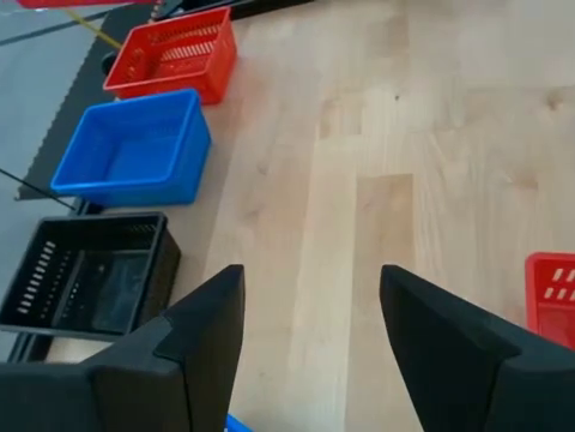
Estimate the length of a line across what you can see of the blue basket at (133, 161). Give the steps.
Actual span ≈ 15.5 cm
Edges: (65, 154), (209, 145)
Span in pixels = √((209 - 65)² + (154 - 145)²) = 144 px
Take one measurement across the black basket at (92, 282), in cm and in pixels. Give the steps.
Actual span ≈ 14.5 cm
Edges: (19, 266), (173, 280)
Span in pixels = √((173 - 19)² + (280 - 266)²) = 155 px
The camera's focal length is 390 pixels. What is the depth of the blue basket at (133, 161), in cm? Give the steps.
Distance = focal length × actual span / span in pixels = 390 × 15.5 / 144 = 42.0 cm
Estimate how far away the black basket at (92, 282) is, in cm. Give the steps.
Distance = focal length × actual span / span in pixels = 390 × 14.5 / 155 = 36.5 cm
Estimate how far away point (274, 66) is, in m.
0.472
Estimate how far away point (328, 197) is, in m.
0.360
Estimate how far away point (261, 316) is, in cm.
32.8
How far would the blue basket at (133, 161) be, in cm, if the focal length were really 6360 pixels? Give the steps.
Distance = focal length × actual span / span in pixels = 6360 × 15.5 / 144 = 684.6 cm
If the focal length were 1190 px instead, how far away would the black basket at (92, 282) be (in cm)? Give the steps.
Distance = focal length × actual span / span in pixels = 1190 × 14.5 / 155 = 111.3 cm
